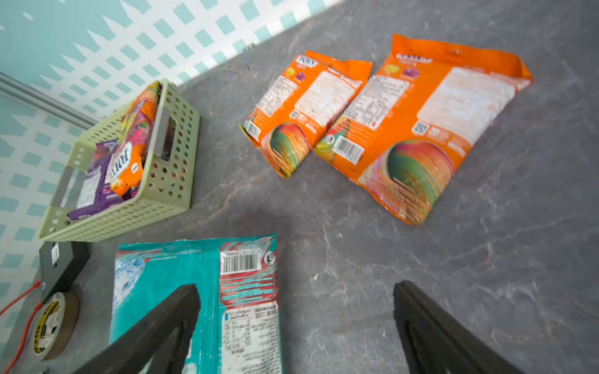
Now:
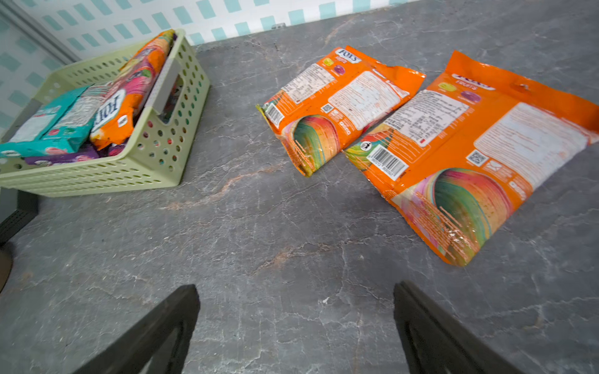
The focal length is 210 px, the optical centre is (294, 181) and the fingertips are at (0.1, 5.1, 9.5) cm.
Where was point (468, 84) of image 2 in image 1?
[409, 62]
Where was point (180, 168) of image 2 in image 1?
[188, 194]
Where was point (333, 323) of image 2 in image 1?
[324, 294]
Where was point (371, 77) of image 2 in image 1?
[327, 76]
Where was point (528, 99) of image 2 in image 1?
[462, 62]
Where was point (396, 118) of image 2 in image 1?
[352, 108]
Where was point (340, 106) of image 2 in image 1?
[304, 109]
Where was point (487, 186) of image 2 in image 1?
[430, 151]
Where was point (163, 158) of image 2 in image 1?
[172, 190]
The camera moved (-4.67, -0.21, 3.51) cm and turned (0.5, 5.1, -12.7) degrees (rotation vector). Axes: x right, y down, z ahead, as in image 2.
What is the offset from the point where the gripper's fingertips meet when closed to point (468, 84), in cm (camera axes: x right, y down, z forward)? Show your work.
In image 1: (409, 62)
Lens distortion: small
Corrected for the turn = (409, 62) rotated by (-0.5, -5.1, 12.7) degrees = (407, 95)
Parallax in x = 407 - 468 = -61 px
Pixels from centre = 407 - 294 = 113 px
Depth = (focal length × move right - pixels from centre × move ahead) / parallax = (210 × (-4.67) - 113 × 3.51) / (-61) = (-980.7 - 396.63) / (-61) = -1377.33 / (-61) = 22.6 cm
Right of the camera ≈ 18.8 cm
Down from the camera ≈ -9.7 cm
Offset = (right, down, depth) - fingertips = (18.8, -9.7, 22.6) - (0.1, 5.1, 9.5) = (18.7, -14.8, 13.1) cm
Between the fingers? no
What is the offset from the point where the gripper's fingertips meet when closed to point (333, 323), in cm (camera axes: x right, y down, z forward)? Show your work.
In image 1: (324, 294)
Lens distortion: small
Corrected for the turn = (324, 294) rotated by (-0.5, -5.1, 12.7) degrees = (280, 298)
Parallax in x = 280 - 333 = -53 px
Pixels from centre = 280 - 294 = -14 px
Depth = (focal length × move right - pixels from centre × move ahead) / parallax = (210 × (-4.67) - (-14) × 3.51) / (-53) = (-980.7 - (-49.14)) / (-53) = -931.56 / (-53) = 17.6 cm
Right of the camera ≈ 3.3 cm
Down from the camera ≈ 11.2 cm
Offset = (right, down, depth) - fingertips = (3.3, 11.2, 17.6) - (0.1, 5.1, 9.5) = (3.2, 6.1, 8.1) cm
Between the fingers? no
